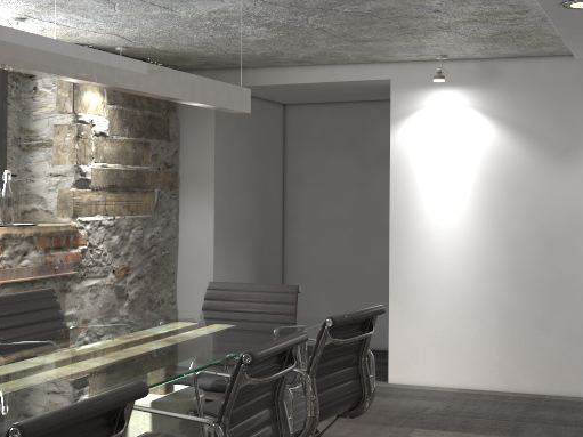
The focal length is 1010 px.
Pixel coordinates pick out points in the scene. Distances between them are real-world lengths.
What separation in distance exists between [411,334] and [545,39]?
216cm

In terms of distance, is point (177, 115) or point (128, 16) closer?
point (128, 16)

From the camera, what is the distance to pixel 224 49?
20.5 feet

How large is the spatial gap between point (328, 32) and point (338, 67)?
1.33 metres

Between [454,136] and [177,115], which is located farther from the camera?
[177,115]

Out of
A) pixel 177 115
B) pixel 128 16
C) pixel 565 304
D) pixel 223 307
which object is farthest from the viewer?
pixel 177 115

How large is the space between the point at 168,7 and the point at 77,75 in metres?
1.65

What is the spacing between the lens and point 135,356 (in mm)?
3425

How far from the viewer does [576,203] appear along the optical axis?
633 cm

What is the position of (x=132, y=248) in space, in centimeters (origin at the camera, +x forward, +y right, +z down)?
(669, -104, 19)

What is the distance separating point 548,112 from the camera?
20.9ft

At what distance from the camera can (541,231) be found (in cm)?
641

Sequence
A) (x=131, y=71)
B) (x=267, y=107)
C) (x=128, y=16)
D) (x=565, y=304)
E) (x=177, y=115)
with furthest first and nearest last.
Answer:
(x=267, y=107), (x=177, y=115), (x=565, y=304), (x=128, y=16), (x=131, y=71)

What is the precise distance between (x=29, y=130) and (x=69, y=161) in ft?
1.08

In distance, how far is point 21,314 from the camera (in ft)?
13.9

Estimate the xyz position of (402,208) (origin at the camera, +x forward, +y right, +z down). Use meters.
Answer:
(6.73, 0.74, -0.07)

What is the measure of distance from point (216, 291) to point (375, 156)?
3635 mm

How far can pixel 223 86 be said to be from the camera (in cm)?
435

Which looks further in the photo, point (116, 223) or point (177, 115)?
point (177, 115)

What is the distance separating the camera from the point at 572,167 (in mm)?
6340

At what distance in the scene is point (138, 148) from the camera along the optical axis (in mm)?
6752

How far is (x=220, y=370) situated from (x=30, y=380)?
1828 mm

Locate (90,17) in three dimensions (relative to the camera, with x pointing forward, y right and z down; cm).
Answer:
(515, -103, -103)
